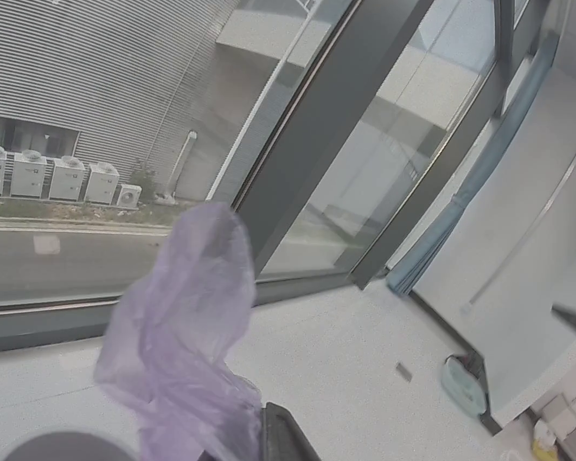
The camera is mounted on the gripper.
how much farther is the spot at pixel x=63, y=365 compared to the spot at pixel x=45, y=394 7.8 cm
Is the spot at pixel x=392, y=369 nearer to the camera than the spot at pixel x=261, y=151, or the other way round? the spot at pixel x=261, y=151
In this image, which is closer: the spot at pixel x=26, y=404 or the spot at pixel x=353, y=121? the spot at pixel x=26, y=404
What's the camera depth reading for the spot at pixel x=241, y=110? 63.1 cm
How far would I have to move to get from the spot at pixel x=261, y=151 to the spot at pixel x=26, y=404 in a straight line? 81.9 cm
